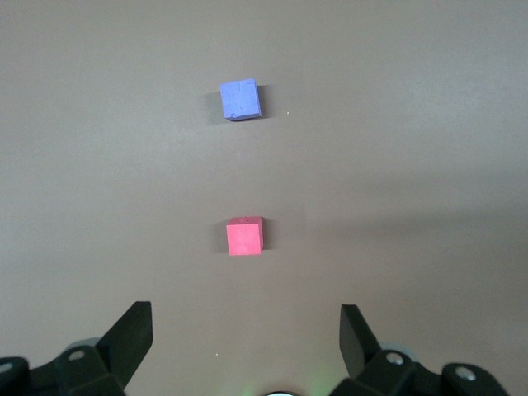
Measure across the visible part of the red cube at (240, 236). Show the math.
Physical size ≈ 6.6 cm
Endpoints: (227, 237), (262, 235)
Size in the image = √((262 - 227)² + (237 - 235)²) = 35 px
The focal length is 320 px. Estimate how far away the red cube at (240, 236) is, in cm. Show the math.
Depth = focal length · physical size / size in the image = 320 · 6.6 / 35 = 60.3 cm
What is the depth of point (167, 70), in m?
0.60
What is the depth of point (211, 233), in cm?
64.9
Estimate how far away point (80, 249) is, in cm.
67.1
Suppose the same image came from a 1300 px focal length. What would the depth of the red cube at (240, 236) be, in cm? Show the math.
Depth = focal length · physical size / size in the image = 1300 · 6.6 / 35 = 245.1 cm
